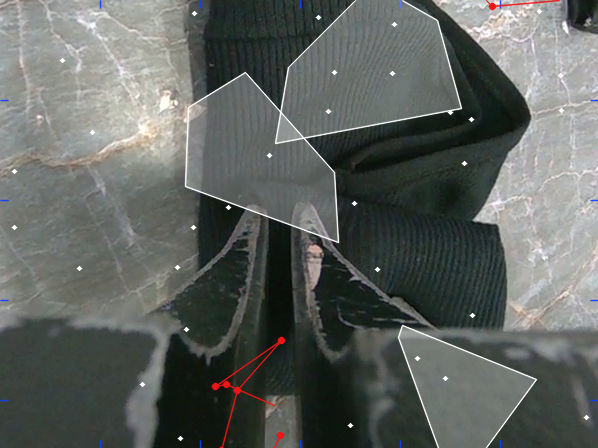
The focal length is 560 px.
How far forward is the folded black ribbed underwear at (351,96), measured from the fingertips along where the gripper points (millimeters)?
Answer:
Around 37 millimetres.
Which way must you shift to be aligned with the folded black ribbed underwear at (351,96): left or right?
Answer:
Right.
